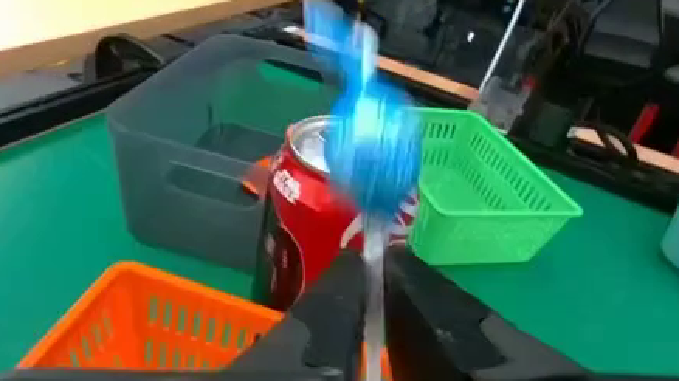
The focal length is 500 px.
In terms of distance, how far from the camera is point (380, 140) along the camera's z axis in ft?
0.323

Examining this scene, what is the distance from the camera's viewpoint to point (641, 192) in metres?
0.499

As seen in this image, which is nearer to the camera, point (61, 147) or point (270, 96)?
point (61, 147)

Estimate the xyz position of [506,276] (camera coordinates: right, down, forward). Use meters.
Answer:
(0.116, 0.060, 0.359)

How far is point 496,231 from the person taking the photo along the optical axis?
0.334 meters

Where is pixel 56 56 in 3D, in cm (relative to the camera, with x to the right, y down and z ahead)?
(-29.0, -13.7, 49.1)

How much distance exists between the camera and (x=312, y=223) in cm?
19.3

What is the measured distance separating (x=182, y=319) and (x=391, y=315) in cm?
15.2

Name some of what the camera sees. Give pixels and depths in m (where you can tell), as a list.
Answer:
- blue lollipop [355,129]
- orange tray [144,322]: 0.220 m

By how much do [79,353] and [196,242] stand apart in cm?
11.4

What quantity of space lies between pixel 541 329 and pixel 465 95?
389 mm

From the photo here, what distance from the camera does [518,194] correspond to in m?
0.390

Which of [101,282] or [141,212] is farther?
[141,212]

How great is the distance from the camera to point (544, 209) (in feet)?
1.201

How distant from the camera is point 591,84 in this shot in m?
0.484

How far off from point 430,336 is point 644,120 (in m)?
0.949

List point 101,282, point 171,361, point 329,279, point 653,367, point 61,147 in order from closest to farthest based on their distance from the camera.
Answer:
1. point 329,279
2. point 101,282
3. point 171,361
4. point 653,367
5. point 61,147

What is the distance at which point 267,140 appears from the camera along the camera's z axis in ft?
1.455
